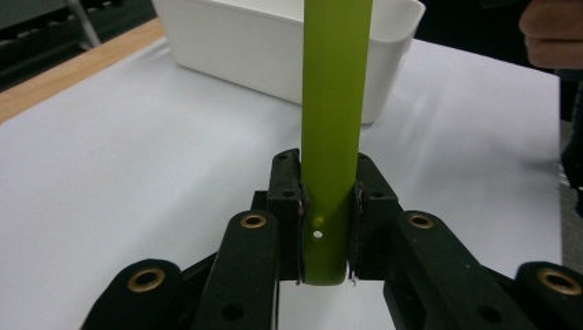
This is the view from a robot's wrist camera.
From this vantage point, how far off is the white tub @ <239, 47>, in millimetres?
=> 302 mm
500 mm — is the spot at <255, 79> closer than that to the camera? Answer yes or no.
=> Yes
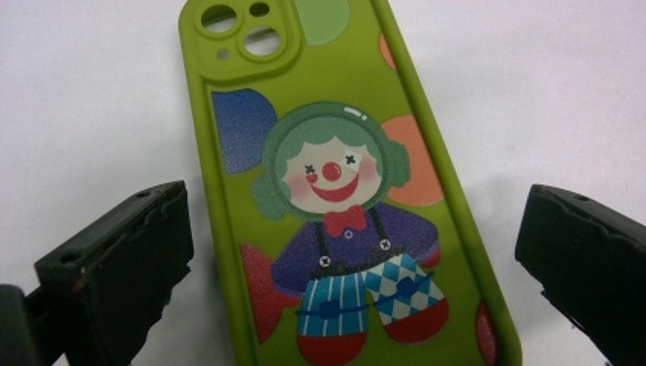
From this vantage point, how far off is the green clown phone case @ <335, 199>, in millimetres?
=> 101 mm
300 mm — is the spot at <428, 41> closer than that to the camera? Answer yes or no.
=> Yes
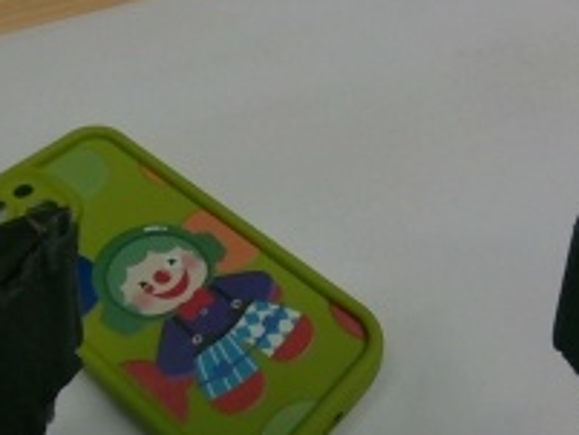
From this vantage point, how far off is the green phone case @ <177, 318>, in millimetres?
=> 201 mm
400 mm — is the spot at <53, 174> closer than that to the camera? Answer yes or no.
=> Yes
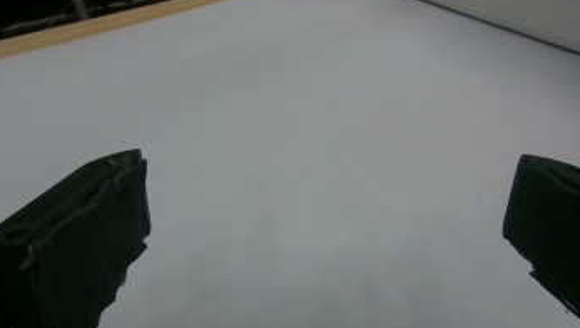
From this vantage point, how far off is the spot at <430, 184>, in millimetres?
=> 225 mm
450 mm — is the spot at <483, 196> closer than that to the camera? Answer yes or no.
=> Yes
